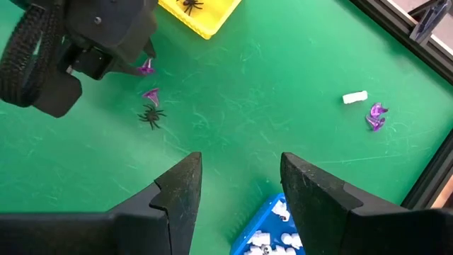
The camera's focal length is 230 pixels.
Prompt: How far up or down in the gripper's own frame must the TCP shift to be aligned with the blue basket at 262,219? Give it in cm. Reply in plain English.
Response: Move 12.7 cm down.

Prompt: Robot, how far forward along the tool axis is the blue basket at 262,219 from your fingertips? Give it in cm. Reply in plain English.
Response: That'd be 10.2 cm.

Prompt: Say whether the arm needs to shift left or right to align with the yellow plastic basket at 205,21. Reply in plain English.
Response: Left, that's it.

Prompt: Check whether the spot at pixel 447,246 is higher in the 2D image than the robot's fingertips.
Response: No.

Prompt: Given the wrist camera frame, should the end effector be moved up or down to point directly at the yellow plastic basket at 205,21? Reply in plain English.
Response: Up, in its own frame.

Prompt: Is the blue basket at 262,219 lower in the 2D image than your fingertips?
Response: Yes.

